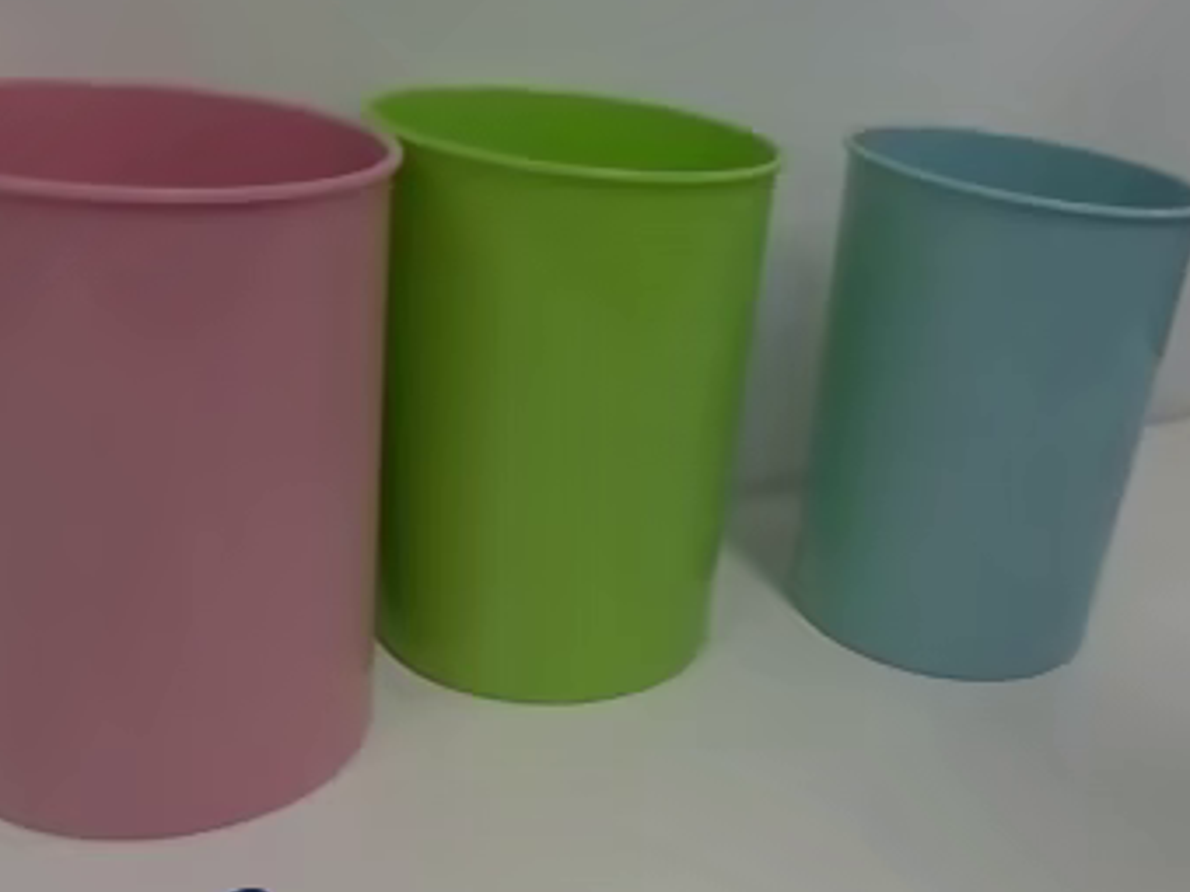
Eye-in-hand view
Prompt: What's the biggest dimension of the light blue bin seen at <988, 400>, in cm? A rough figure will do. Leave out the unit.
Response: 25

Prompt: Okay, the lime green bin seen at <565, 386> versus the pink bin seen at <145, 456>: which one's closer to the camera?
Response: pink bin

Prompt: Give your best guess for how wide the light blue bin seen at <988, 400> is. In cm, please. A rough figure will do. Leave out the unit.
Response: 14

